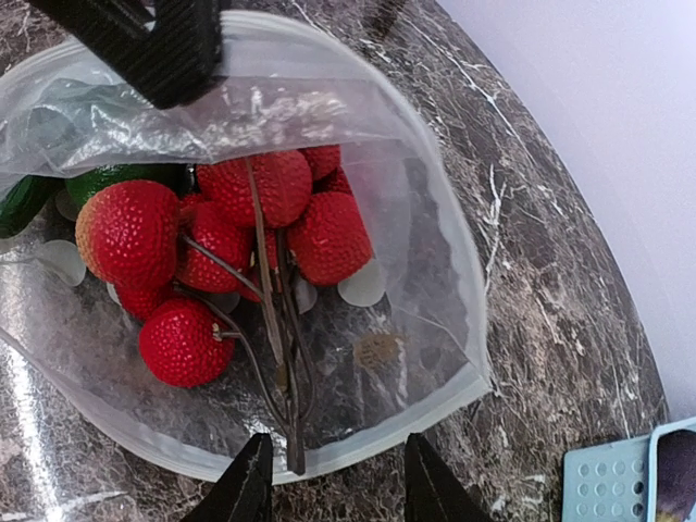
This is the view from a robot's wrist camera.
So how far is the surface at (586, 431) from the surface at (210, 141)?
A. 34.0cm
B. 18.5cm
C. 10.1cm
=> A
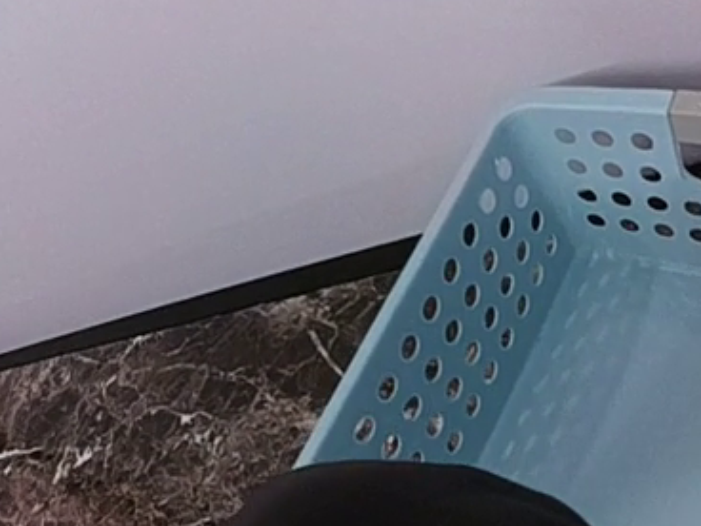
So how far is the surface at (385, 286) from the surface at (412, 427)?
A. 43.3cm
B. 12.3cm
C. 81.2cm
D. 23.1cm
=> B
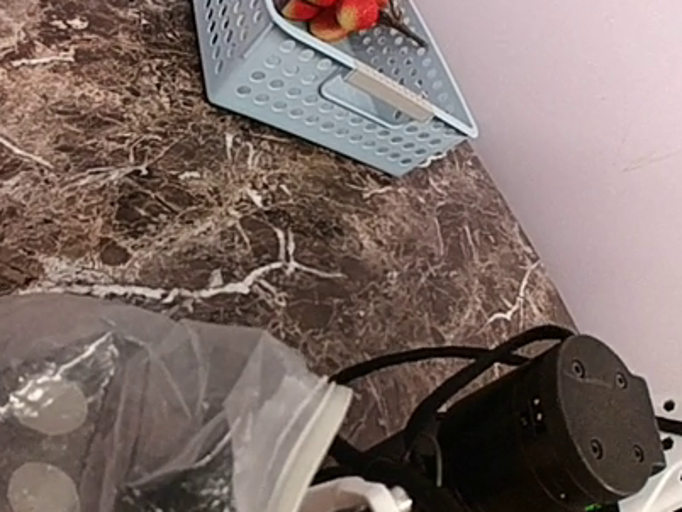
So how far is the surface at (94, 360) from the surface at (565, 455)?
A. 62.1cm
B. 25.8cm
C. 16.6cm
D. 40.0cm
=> C
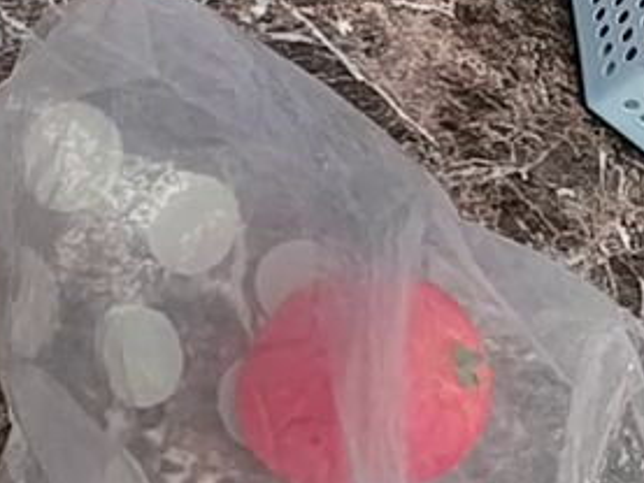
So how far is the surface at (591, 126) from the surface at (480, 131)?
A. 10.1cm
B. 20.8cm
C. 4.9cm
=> A
